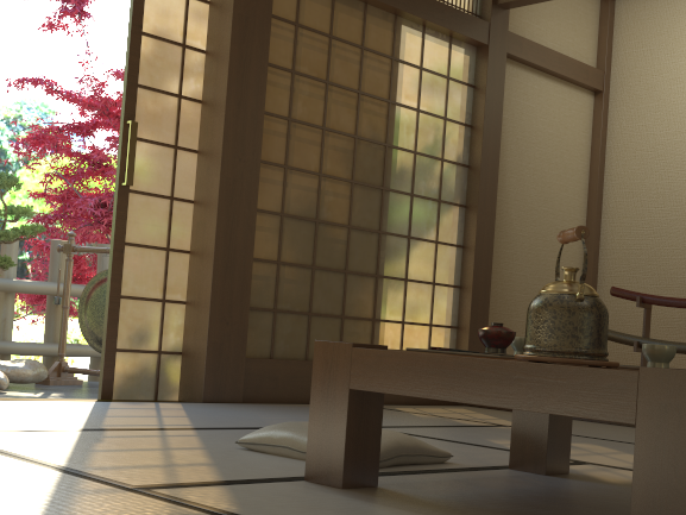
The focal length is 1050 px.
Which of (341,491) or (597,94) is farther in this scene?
(597,94)

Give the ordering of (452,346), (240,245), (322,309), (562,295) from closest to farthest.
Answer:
(562,295), (240,245), (322,309), (452,346)

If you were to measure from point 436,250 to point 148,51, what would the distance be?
2.24 meters

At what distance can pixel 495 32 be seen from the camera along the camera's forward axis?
665cm

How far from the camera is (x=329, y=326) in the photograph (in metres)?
5.73

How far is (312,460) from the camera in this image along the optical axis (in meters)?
2.58

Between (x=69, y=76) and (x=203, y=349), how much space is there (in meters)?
7.09

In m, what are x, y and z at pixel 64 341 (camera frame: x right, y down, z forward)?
(-1.90, 0.57, 7.07)

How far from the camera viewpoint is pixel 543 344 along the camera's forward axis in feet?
7.34

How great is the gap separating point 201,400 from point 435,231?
6.71ft

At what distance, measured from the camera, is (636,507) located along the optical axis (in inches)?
78.4

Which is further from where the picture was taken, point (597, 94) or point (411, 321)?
point (597, 94)

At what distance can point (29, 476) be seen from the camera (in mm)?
2300

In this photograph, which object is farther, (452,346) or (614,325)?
(614,325)

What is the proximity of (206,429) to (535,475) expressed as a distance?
46.4 inches

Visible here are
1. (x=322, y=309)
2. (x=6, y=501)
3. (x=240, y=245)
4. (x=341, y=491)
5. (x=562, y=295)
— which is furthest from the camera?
(x=322, y=309)

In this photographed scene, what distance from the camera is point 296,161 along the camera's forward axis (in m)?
5.55

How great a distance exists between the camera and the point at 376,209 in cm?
600

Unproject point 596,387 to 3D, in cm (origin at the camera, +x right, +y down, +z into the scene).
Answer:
(49, 25, 208)

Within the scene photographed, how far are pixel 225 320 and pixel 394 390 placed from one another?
274 cm

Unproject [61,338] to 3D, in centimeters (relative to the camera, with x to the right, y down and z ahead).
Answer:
(-192, 55, 707)

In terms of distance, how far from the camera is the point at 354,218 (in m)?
5.88

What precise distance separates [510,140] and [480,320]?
1212mm
